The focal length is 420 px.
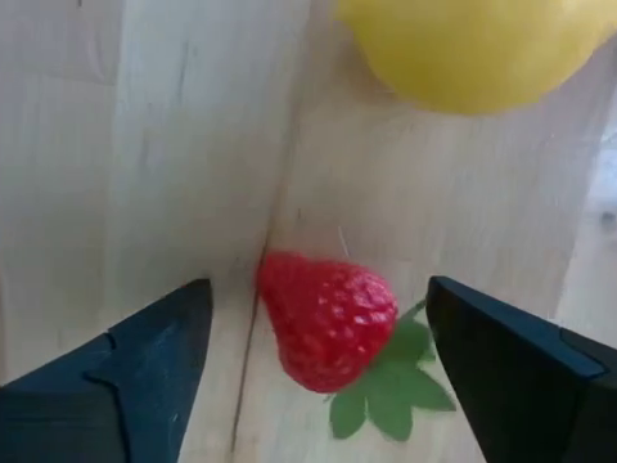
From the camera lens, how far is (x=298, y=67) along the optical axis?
0.102 meters

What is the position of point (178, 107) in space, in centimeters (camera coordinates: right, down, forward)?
(-3.1, -2.9, 9.8)

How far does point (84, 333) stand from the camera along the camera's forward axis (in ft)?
0.339

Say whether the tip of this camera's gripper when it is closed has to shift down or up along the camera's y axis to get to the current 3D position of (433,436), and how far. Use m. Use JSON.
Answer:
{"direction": "down", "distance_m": 0.046}

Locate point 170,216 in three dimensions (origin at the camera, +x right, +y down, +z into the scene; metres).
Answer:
(-0.034, -0.004, 0.103)

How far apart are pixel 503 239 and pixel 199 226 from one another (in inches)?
3.39

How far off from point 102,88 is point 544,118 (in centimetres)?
11.6

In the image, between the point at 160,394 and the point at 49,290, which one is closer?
the point at 160,394

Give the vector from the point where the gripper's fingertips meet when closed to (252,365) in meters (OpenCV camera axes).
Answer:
(-0.021, 0.019, 0.006)

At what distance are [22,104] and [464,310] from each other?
107 mm

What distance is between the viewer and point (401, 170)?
0.113m

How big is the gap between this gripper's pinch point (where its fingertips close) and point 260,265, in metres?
0.020

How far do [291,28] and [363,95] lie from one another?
0.078ft

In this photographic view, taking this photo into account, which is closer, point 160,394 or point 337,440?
point 160,394

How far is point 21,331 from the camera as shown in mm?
100

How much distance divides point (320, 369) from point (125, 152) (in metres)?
0.067

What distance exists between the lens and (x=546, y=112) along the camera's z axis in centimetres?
11.9

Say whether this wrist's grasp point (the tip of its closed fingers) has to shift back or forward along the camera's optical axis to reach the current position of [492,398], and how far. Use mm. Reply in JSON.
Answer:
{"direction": "back", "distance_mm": 28}

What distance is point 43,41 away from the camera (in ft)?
0.292

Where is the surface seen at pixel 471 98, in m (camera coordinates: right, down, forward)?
(0.032, -0.026, 0.083)

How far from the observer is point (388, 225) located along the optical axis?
0.380 ft

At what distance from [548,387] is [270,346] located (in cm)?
6.8

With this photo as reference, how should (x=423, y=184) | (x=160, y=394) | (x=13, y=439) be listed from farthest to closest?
(x=423, y=184) → (x=160, y=394) → (x=13, y=439)

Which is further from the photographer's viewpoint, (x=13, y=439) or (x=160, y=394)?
(x=160, y=394)

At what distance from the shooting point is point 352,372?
9.4cm

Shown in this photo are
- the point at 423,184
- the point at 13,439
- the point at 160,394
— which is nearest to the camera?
the point at 13,439

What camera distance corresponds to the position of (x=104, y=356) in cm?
6.6
